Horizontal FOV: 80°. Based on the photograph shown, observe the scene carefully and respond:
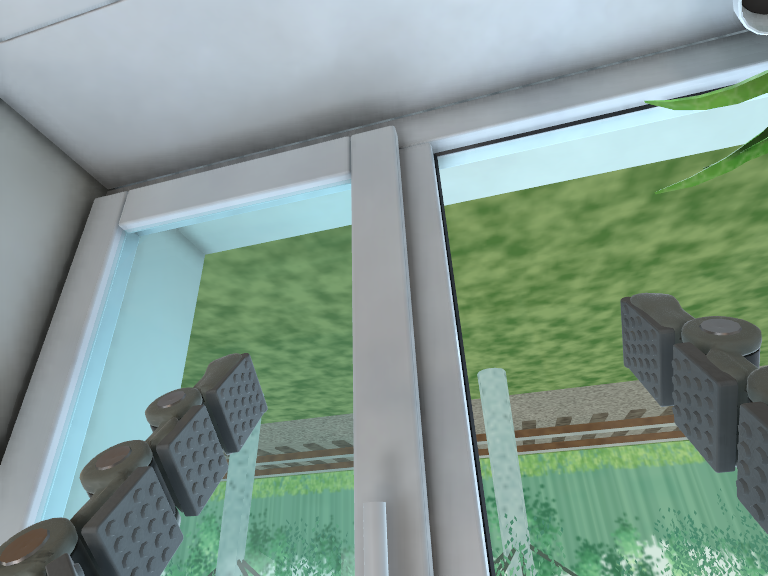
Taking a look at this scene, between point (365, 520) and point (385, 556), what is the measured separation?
27mm

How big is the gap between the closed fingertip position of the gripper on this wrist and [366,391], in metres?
0.30

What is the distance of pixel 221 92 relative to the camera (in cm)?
60.5

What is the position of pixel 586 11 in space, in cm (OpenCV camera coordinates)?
(23.5, -32.1, 53.3)

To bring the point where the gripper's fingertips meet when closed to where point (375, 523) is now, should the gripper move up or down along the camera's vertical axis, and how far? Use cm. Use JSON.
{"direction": "down", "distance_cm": 15.1}

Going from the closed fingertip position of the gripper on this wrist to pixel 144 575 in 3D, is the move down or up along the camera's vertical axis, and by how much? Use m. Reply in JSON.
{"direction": "down", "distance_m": 0.038}

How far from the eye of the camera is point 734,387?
3.49 inches

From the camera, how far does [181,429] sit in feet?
0.38

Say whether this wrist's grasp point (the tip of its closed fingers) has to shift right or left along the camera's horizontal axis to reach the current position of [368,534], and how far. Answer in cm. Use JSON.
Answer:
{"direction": "left", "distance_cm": 2.5}

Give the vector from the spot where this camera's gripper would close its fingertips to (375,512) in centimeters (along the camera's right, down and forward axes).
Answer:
(-2.0, 14.5, 19.4)

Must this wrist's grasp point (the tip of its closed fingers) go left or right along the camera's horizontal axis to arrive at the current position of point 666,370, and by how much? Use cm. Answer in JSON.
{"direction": "right", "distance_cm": 5.6}

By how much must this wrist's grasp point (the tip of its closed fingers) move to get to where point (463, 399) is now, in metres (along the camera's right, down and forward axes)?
(0.062, 0.085, 0.293)

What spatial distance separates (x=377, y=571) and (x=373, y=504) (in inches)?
1.69

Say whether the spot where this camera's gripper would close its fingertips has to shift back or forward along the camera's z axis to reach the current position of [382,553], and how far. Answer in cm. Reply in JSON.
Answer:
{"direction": "forward", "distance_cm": 18.2}

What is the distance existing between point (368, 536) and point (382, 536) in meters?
0.01

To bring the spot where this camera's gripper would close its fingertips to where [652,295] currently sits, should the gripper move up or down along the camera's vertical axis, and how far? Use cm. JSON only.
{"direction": "up", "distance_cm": 2.0}

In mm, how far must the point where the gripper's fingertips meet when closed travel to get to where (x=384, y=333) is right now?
318

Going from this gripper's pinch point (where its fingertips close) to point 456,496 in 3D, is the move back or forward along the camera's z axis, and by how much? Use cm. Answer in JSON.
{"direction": "forward", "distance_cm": 25.3}

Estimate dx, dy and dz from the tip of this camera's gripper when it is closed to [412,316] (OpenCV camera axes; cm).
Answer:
(1.7, 0.9, 34.7)

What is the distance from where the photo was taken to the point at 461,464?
1.349ft
